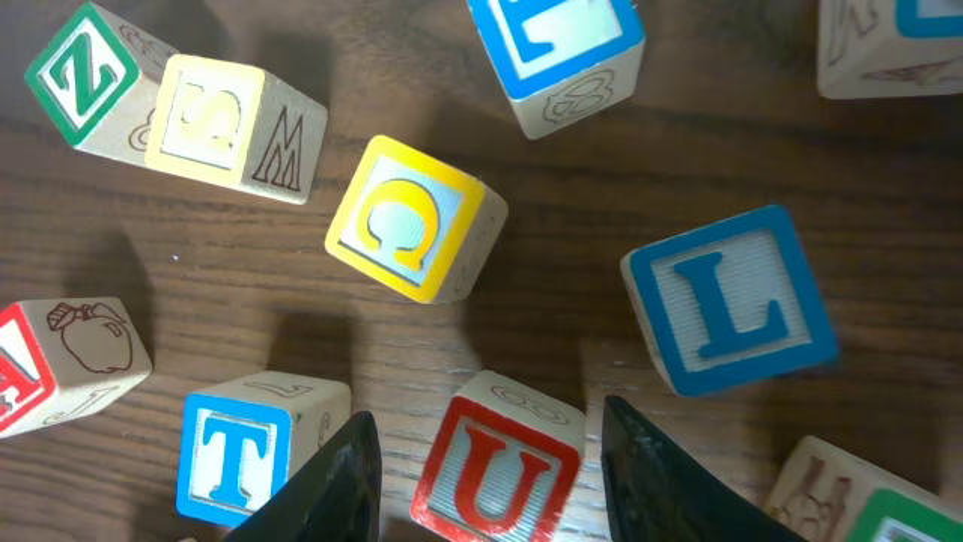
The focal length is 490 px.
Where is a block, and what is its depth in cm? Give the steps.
Location: (419, 217)
Endpoints: (386, 283), (446, 164)
Size in the image = √((446 − 386)² + (283 − 164)²) = 133 px
Real size ≈ 2.9 cm
Distance from the camera = focal length × real size / size in the image = 490 × 2.9 / 133 = 10.7 cm
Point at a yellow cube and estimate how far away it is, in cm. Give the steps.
Location: (235, 125)
Endpoints: (224, 185), (252, 66)
Size in the image = √((252 − 224)² + (185 − 66)²) = 122 px
Real size ≈ 3.0 cm
Distance from the camera = focal length × real size / size in the image = 490 × 3.0 / 122 = 12.0 cm
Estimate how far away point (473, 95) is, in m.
0.137
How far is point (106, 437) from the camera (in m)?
0.162
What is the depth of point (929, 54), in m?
0.092
